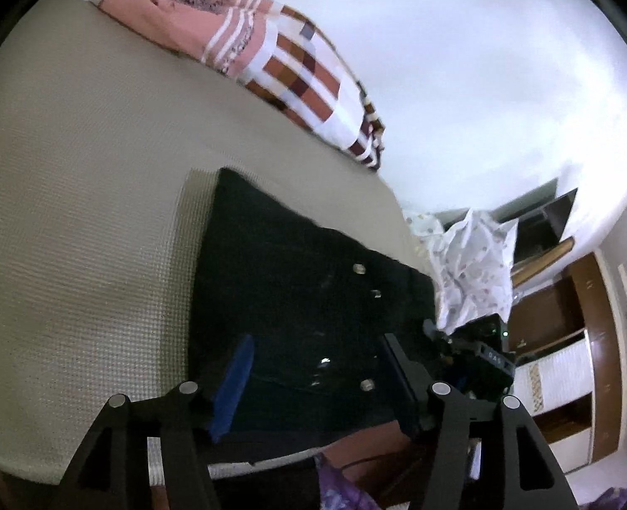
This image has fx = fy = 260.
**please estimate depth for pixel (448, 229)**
107.4 cm

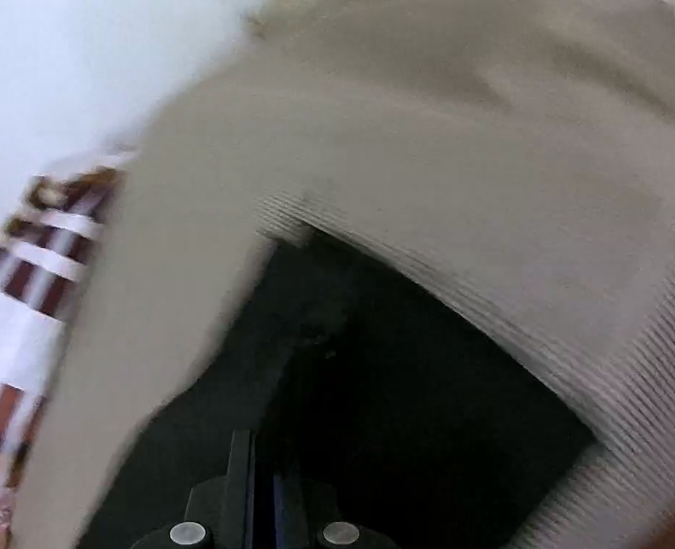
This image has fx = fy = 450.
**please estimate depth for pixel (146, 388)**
33.8 cm

